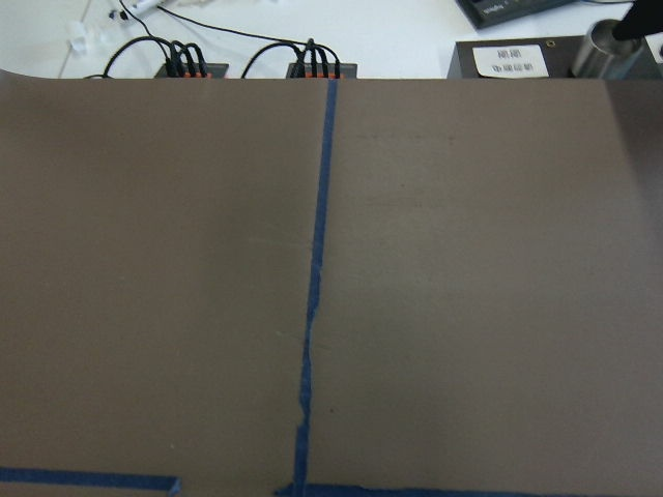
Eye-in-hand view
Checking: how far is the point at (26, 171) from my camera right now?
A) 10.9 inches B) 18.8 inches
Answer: B
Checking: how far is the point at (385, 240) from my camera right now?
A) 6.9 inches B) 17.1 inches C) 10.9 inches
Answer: B
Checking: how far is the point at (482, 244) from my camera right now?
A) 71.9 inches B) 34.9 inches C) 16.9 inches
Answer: C
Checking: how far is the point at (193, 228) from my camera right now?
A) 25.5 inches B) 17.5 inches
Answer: B
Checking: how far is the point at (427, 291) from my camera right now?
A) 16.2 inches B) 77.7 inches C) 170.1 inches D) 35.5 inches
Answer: A
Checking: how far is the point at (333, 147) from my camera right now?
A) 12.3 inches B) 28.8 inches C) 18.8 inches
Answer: C
